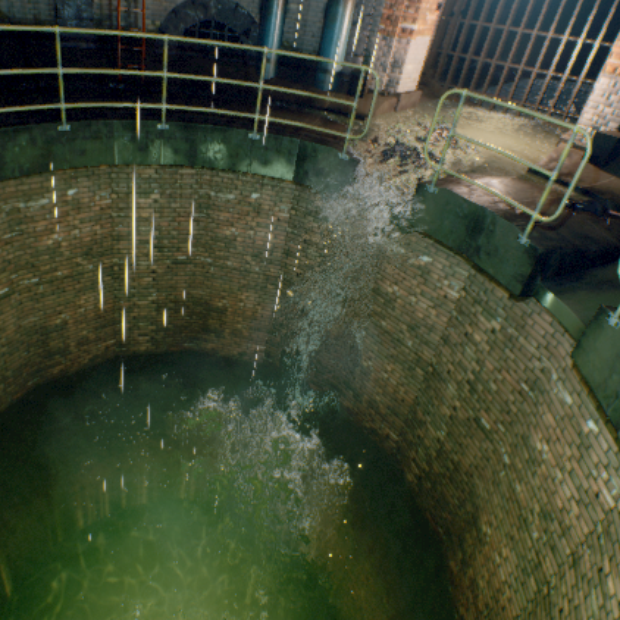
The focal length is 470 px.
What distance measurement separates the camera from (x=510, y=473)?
6.39 metres

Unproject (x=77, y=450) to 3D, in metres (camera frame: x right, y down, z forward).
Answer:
(-5.19, 3.07, 10.32)

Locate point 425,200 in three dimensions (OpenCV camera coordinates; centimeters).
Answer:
(156, -155, 662)

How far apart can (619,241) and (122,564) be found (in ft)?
41.5

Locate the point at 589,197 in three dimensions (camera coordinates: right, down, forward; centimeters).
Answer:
(384, -162, 693)

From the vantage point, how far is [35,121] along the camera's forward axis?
5.79 metres

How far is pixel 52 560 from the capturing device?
1136 cm

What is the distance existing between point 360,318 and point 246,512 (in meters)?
7.54

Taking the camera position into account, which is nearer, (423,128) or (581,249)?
(581,249)

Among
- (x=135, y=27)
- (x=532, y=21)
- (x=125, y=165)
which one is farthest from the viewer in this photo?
(x=532, y=21)

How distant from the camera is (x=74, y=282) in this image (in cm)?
784

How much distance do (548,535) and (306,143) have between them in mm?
5680

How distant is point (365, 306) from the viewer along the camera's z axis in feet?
27.7

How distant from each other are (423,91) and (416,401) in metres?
7.55

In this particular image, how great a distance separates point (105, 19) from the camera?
8206mm

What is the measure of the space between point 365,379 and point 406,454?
4.54 ft

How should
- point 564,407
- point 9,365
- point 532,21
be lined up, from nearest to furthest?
point 564,407, point 9,365, point 532,21

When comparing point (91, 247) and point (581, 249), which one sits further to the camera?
point (91, 247)

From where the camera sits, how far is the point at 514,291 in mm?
5814

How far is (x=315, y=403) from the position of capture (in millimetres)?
10228

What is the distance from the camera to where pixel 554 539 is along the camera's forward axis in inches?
215

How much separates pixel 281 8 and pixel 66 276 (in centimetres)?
651
